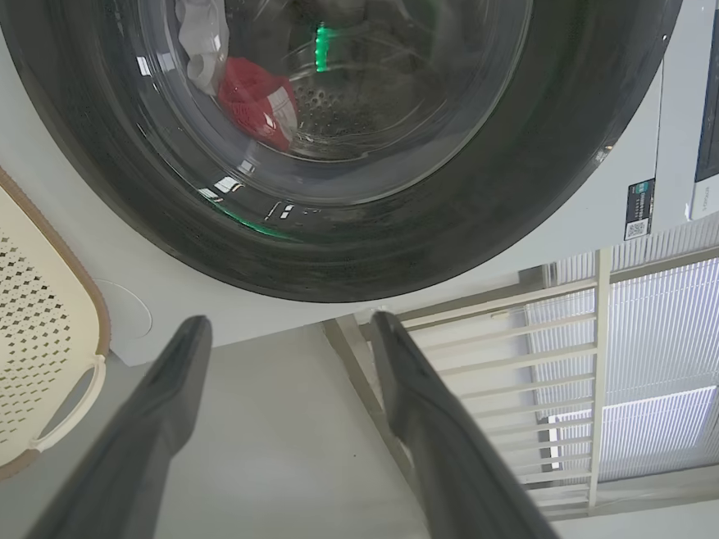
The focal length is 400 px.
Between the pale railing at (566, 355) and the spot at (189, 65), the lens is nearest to the spot at (189, 65).
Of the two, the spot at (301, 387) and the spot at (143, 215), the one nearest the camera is the spot at (143, 215).
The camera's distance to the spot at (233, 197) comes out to 385 millimeters.
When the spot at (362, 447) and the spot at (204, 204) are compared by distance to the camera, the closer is the spot at (204, 204).
